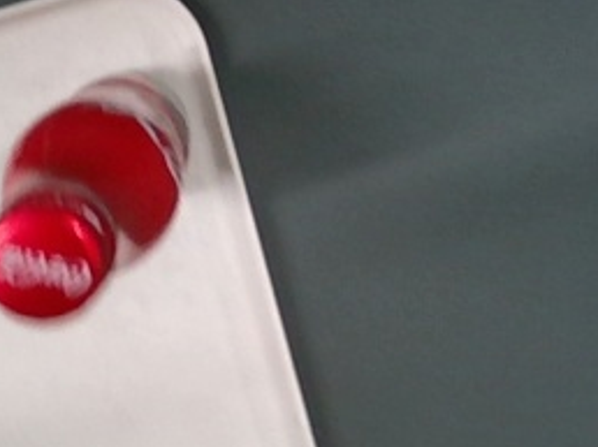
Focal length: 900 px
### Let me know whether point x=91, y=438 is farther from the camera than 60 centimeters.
no

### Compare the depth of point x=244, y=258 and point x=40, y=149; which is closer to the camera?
point x=40, y=149

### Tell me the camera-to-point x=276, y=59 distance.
35.6 centimeters

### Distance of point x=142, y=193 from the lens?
23.7 centimeters

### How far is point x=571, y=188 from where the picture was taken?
38.3 centimeters

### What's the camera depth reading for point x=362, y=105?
36.4 centimeters

